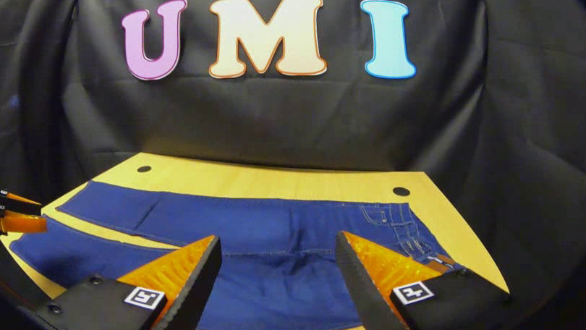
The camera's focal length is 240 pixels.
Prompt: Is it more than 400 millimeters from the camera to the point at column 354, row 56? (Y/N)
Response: Y

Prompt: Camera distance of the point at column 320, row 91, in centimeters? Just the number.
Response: 59.1

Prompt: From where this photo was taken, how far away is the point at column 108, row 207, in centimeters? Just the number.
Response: 42.8

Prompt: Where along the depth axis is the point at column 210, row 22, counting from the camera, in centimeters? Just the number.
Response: 50.8

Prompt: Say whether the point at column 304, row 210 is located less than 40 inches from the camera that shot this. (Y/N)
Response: Y

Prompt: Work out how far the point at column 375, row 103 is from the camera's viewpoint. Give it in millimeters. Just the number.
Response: 595

